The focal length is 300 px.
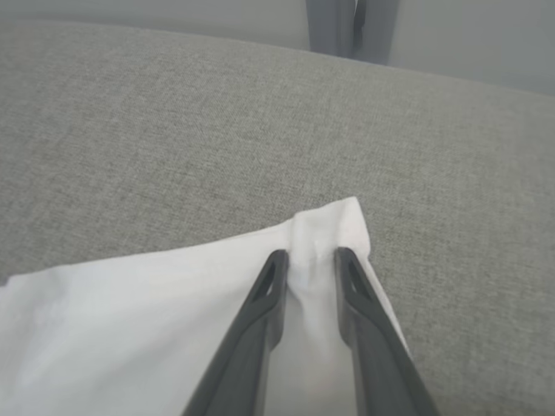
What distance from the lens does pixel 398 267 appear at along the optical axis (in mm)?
107

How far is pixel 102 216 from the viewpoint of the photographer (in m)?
0.127

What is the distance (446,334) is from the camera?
0.316 feet

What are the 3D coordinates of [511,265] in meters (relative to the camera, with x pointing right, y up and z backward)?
(0.088, -0.022, -0.103)

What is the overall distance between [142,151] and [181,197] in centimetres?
3.2

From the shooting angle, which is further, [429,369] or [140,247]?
[140,247]

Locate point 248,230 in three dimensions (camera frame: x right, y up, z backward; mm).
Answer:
(-11, -9, -118)

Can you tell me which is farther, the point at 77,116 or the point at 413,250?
the point at 77,116

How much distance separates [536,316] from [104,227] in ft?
0.546

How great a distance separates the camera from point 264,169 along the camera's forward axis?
13.0 cm

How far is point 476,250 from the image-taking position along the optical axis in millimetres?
107

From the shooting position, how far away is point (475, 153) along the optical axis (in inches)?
4.91

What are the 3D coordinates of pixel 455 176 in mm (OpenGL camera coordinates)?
(76, 13, -121)

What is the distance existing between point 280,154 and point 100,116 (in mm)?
92

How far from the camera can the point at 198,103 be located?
0.148 metres

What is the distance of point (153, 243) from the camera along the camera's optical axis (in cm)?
12.0

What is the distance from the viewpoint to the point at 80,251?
0.124 meters

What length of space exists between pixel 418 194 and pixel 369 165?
0.079 feet

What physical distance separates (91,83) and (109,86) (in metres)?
0.011
